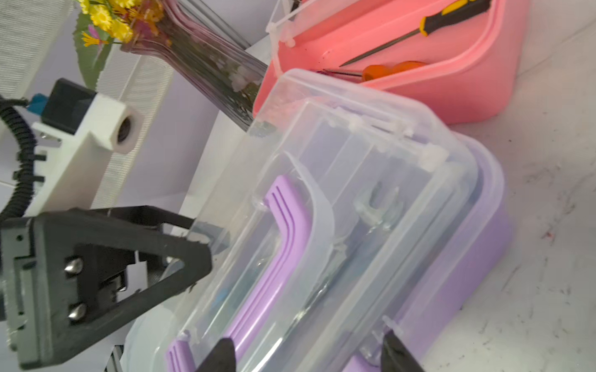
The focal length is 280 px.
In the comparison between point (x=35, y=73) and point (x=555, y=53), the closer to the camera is point (x=555, y=53).
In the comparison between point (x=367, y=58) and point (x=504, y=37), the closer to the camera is point (x=504, y=37).
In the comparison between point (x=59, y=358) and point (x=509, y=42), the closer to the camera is point (x=59, y=358).
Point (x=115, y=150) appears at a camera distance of 17.6 cm.
